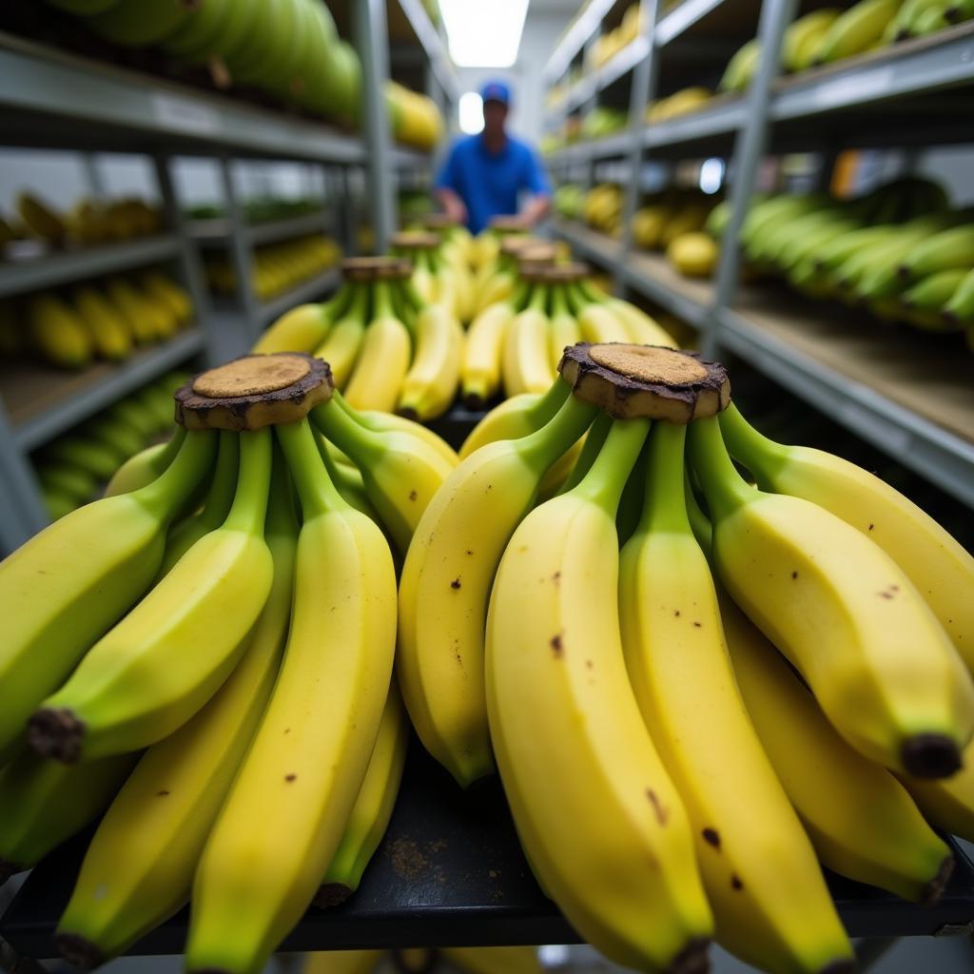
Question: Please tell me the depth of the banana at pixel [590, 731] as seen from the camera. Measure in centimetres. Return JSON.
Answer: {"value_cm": 19.8}

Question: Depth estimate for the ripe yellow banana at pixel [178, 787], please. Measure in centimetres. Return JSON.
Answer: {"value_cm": 22.2}

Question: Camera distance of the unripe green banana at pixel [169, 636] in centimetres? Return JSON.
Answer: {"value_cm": 21.7}

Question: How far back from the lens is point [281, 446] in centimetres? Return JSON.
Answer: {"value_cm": 28.2}

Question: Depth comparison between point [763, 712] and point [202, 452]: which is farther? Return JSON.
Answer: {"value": "point [202, 452]"}

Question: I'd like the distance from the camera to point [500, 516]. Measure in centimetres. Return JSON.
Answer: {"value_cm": 26.6}

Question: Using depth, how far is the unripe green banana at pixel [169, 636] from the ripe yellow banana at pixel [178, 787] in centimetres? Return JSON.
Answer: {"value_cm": 5.2}

